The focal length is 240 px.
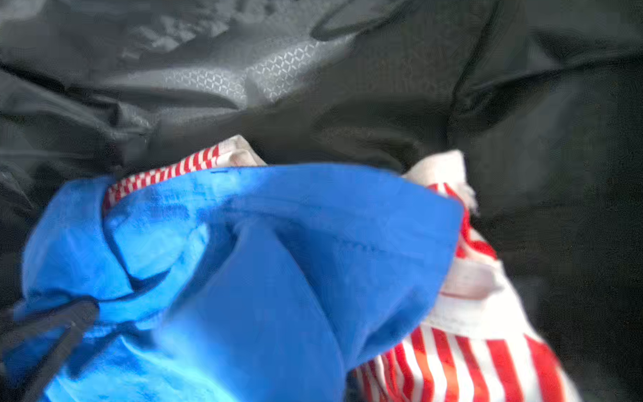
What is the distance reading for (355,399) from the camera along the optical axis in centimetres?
6.0

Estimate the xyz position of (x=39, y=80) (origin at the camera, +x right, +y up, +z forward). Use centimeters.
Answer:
(-19.1, 7.7, 15.8)

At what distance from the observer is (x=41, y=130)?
175 mm

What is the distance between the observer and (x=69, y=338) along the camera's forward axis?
13.5cm

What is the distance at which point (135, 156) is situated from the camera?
20.5 centimetres

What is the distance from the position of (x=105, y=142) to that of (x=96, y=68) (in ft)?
0.257

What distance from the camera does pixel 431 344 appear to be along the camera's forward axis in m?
0.095

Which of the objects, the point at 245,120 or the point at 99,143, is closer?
the point at 245,120

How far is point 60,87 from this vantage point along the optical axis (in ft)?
0.545

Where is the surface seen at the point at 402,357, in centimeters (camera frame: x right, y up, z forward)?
(3.4, -6.3, 10.0)

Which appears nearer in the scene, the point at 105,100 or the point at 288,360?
the point at 288,360

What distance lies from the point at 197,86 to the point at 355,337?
0.552ft

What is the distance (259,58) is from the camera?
148 millimetres

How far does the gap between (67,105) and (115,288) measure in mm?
132

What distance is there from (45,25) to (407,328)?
204mm

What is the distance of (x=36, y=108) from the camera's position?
165 millimetres

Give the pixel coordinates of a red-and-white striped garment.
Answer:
[479,359]

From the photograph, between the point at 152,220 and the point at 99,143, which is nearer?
the point at 152,220
